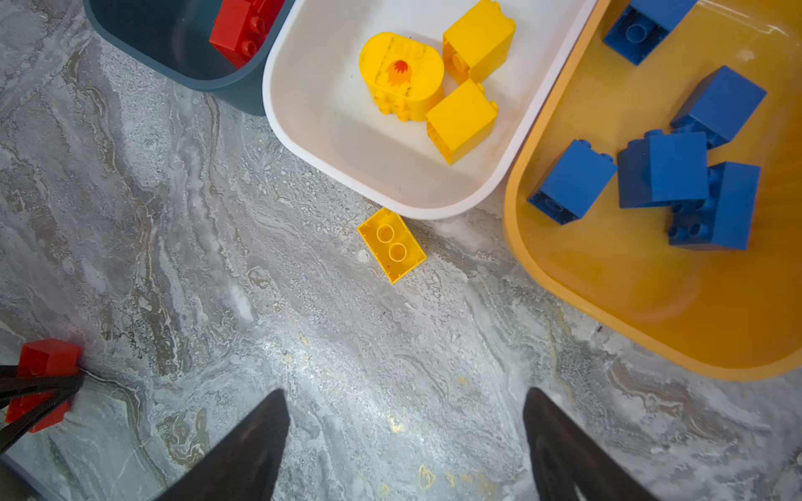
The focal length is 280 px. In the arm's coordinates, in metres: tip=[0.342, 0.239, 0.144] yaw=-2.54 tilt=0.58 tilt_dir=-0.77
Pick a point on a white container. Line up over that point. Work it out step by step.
White container: at (380, 153)
Going straight down, the gripper lands at: (421, 329)
Error right in the image ≈ -0.031 m
Error up in the image ≈ 0.133 m
Image right, in the arm's axes = (cos(yaw), sin(yaw)) = (cos(-2.54), sin(-2.54)) = (-0.824, -0.566)
Image up, in the arm's axes = (-sin(yaw), cos(yaw)) = (0.566, -0.824)
Move = error right * image right + error up * image up = -0.031 * (-0.824, -0.566) + 0.133 * (0.566, -0.824) = (0.101, -0.092) m
New position = tip + move = (0.342, 0.239) + (0.101, -0.092) = (0.443, 0.147) m
Length of the move = sqrt(0.101^2 + (-0.092)^2) = 0.137 m
Lined up to begin with (within 0.02 m)? 0.137 >= 0.02, so no
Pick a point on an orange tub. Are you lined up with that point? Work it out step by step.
Orange tub: at (711, 308)
Going straight down, the gripper lands at: (421, 329)
Error right in the image ≈ 0.188 m
Error up in the image ≈ 0.019 m
Image right, in the arm's axes = (cos(yaw), sin(yaw)) = (cos(-2.54), sin(-2.54)) = (-0.824, -0.566)
Image up, in the arm's axes = (-sin(yaw), cos(yaw)) = (0.566, -0.824)
Move = error right * image right + error up * image up = 0.188 * (-0.824, -0.566) + 0.019 * (0.566, -0.824) = (-0.144, -0.122) m
New position = tip + move = (0.342, 0.239) + (-0.144, -0.122) = (0.198, 0.117) m
Length of the move = sqrt((-0.144)^2 + (-0.122)^2) = 0.189 m
Lined up (within 0.02 m)? 0.189 >= 0.02, so no
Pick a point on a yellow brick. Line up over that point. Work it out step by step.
Yellow brick: at (477, 40)
Going straight down, the gripper lands at: (421, 329)
Error right in the image ≈ 0.043 m
Error up in the image ≈ 0.190 m
Image right, in the arm's axes = (cos(yaw), sin(yaw)) = (cos(-2.54), sin(-2.54)) = (-0.824, -0.566)
Image up, in the arm's axes = (-sin(yaw), cos(yaw)) = (0.566, -0.824)
Move = error right * image right + error up * image up = 0.043 * (-0.824, -0.566) + 0.190 * (0.566, -0.824) = (0.072, -0.181) m
New position = tip + move = (0.342, 0.239) + (0.072, -0.181) = (0.414, 0.058) m
Length of the move = sqrt(0.072^2 + (-0.181)^2) = 0.195 m
Lined up to begin with (within 0.02 m)? 0.195 >= 0.02, so no
